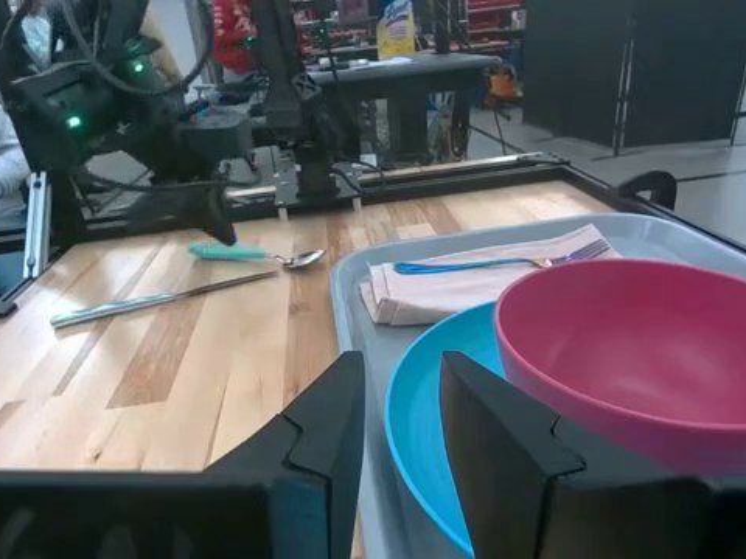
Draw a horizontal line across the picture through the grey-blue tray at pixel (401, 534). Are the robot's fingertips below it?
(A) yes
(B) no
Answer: (B) no
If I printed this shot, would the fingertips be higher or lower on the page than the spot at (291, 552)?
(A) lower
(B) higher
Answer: (B) higher
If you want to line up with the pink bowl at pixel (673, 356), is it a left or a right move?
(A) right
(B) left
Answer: (A) right
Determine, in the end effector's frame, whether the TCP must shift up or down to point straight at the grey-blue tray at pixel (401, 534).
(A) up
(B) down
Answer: (B) down
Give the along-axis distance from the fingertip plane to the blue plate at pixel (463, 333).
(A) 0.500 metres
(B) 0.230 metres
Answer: (B) 0.230 metres
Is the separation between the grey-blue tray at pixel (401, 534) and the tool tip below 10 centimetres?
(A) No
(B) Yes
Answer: (A) No
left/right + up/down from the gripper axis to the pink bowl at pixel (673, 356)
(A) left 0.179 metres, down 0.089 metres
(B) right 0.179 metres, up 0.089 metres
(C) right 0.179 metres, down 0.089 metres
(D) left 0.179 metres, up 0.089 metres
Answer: (C) right 0.179 metres, down 0.089 metres
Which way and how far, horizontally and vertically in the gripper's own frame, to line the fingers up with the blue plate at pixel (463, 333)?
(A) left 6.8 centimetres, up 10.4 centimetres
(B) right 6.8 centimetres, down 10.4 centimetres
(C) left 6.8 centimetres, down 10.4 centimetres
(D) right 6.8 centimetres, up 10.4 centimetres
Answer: (B) right 6.8 centimetres, down 10.4 centimetres
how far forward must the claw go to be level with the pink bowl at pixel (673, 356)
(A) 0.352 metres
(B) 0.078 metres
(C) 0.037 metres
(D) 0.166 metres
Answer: (D) 0.166 metres
